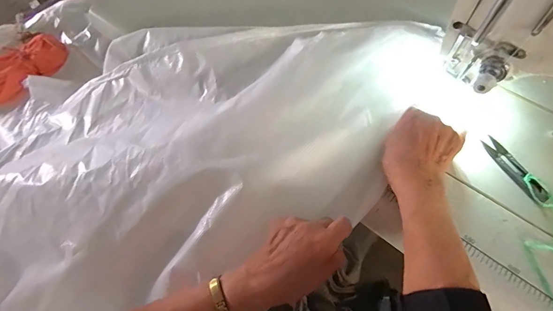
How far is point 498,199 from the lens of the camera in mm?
364

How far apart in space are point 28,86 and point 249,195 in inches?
23.25

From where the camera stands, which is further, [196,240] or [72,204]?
[72,204]

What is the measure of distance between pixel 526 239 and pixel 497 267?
4.8cm

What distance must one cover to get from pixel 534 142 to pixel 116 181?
1.756ft

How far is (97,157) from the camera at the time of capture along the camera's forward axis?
1.357 ft

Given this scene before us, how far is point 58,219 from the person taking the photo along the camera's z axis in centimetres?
40.7

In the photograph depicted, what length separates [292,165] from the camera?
357 mm

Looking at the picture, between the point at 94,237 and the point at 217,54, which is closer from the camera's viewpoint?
the point at 94,237

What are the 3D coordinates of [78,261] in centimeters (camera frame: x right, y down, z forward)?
(-25.4, 13.5, 39.2)

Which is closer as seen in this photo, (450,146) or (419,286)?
(419,286)

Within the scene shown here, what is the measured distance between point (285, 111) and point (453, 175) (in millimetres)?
218

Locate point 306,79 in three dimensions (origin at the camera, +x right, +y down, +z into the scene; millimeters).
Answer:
(38, -95, 398)

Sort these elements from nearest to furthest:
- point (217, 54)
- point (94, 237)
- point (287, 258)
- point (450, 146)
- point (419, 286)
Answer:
point (419, 286)
point (287, 258)
point (450, 146)
point (94, 237)
point (217, 54)

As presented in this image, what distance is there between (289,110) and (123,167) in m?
0.220

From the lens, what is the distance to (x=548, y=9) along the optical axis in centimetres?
25.2

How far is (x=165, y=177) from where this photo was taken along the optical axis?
36.6 centimetres

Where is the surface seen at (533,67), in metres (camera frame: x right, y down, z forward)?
(0.234, -0.080, 0.289)

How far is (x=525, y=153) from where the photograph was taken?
0.395 meters

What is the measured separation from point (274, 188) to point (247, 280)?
0.102 metres

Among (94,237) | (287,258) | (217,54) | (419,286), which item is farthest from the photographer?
(217,54)

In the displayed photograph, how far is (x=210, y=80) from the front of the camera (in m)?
0.453

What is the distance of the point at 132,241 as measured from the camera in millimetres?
377
